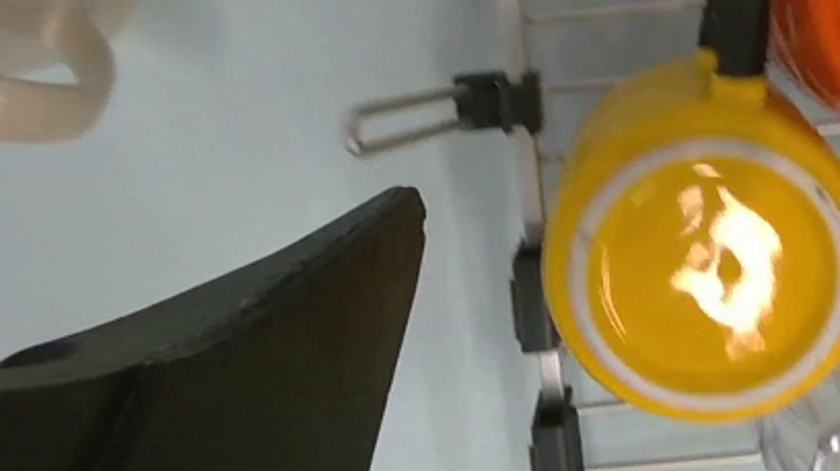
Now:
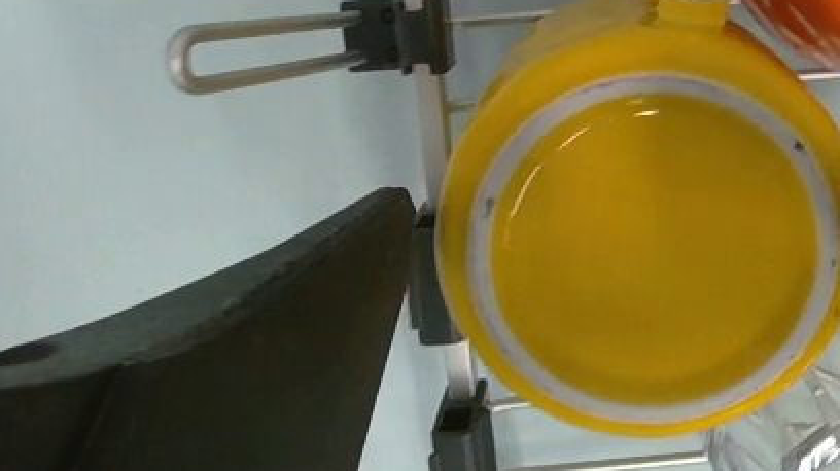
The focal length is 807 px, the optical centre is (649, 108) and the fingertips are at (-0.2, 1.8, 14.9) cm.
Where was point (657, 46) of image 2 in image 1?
[711, 117]
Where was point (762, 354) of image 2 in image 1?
[797, 354]
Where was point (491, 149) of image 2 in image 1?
[585, 197]
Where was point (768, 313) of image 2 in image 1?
[801, 323]
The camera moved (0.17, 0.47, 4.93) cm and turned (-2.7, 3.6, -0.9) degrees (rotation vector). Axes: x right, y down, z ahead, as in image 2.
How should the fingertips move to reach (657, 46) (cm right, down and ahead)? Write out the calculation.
Same point in image 1: (711, 117)
Lens distortion: small
Corrected for the turn = (711, 117) rotated by (2.7, -3.6, 0.9) degrees = (660, 80)
Disparity in y = 80 − 46 = 34 px
Pixels from centre = 80 − 108 = -28 px
Depth = (focal length × move down − pixels from centre × move ahead) / disparity = (807 × 0.47 − (-28) × 4.93) / 34 = (379.29 − (-138.04)) / 34 = 517.33 / 34 = 15.2 cm
Right of the camera = (x − centre x) × depth / focal length = (657 − 649) × 15.2 / 807 = 0.2 cm
Down from the camera = (y − centre y) × depth / focal length = (46 − 108) × 15.2 / 807 = -1.2 cm
From the fingertips = (right, down, depth) − fingertips = (0.2, -1.2, 15.2) − (-0.2, 1.8, 14.9) = (0.4, -3.0, 0.3) cm
Between the fingers? no
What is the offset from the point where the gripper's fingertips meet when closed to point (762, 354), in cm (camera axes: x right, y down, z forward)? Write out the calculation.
Same point in image 1: (797, 354)
Lens distortion: small
Corrected for the turn = (797, 354) rotated by (2.7, -3.6, 0.9) degrees = (740, 313)
Disparity in y = 313 − 354 = -41 px
Pixels from centre = 313 − 108 = 205 px
Depth = (focal length × move down − pixels from centre × move ahead) / disparity = (807 × 0.47 − 205 × 4.93) / (-41) = (379.29 − 1010.65) / (-41) = -631.36 / (-41) = 15.4 cm
Right of the camera = (x − centre x) × depth / focal length = (762 − 649) × 15.4 / 807 = 2.2 cm
Down from the camera = (y − centre y) × depth / focal length = (354 − 108) × 15.4 / 807 = 4.7 cm
From the fingertips = (right, down, depth) − fingertips = (2.2, 4.7, 15.4) − (-0.2, 1.8, 14.9) = (2.4, 2.9, 0.5) cm
Between the fingers? no
